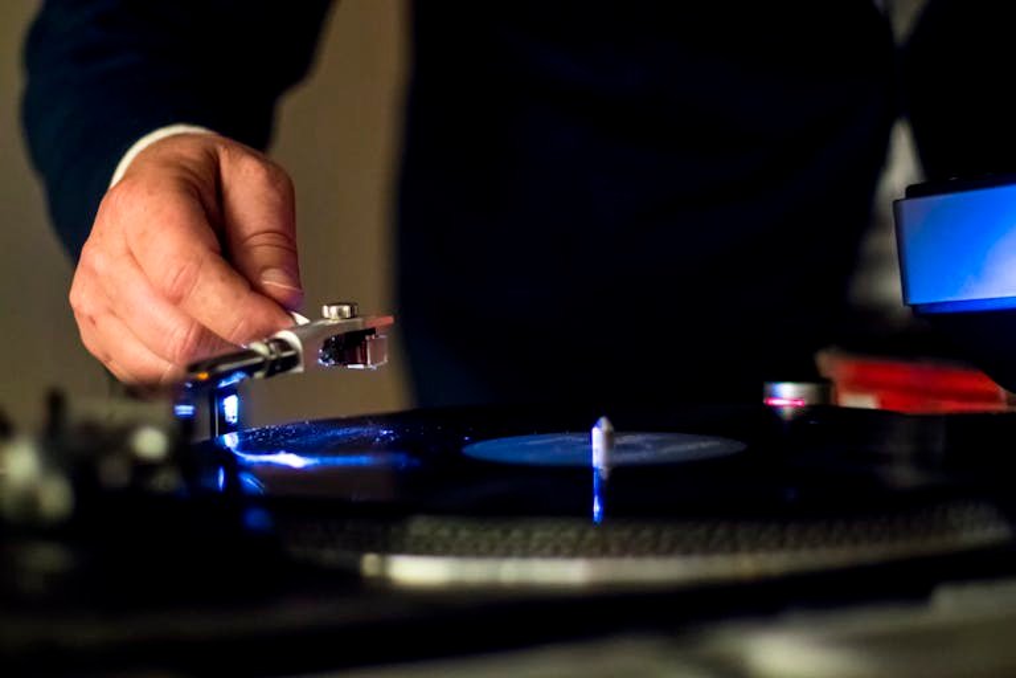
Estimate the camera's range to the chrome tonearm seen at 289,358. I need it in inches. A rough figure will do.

23 inches

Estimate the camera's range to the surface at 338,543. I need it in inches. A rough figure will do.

18 inches

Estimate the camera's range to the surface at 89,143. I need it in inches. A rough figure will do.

30 inches

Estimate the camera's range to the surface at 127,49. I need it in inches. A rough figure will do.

31 inches

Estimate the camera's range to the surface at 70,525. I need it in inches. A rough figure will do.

18 inches

